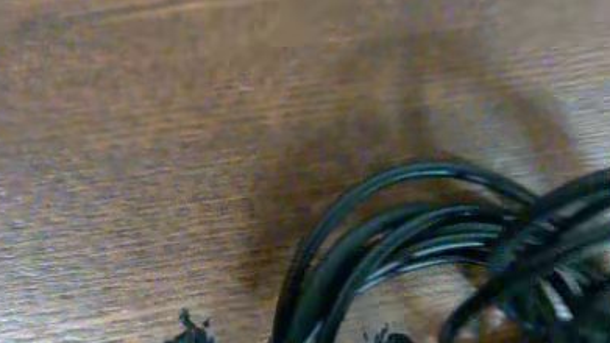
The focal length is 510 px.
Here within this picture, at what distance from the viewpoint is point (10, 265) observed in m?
0.109

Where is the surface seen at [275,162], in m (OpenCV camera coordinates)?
(-0.007, -0.002, 0.113)

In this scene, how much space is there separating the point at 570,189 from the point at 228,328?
0.261ft

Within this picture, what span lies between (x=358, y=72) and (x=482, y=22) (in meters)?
0.031

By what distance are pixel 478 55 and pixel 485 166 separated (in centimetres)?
2.6

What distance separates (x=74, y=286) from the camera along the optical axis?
11.1cm

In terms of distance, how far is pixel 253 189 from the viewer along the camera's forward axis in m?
0.113

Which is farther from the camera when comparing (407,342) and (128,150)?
(128,150)

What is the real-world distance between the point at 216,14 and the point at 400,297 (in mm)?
77

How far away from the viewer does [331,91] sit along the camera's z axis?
112 mm

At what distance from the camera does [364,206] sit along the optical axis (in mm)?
116

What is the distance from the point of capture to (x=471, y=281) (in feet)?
0.399

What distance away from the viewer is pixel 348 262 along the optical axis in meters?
0.106

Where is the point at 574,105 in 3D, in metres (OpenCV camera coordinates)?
(0.064, -0.016, 0.120)

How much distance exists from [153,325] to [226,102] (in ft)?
0.174

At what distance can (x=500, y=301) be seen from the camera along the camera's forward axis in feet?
0.365

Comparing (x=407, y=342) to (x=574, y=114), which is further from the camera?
(x=574, y=114)

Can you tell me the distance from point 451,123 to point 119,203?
0.251ft

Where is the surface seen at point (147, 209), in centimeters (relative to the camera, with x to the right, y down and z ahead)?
(-3.4, 0.8, 11.1)

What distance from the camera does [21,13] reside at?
0.337 feet
